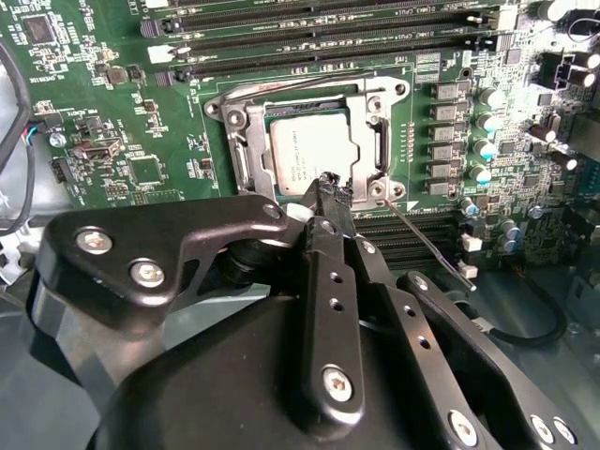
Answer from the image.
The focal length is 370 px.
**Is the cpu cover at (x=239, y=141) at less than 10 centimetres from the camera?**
No

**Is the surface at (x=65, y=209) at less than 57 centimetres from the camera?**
Yes

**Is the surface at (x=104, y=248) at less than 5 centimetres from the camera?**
No

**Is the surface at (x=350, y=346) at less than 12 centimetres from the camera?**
Yes

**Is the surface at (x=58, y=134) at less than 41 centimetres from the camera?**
Yes

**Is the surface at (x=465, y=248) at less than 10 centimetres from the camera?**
No

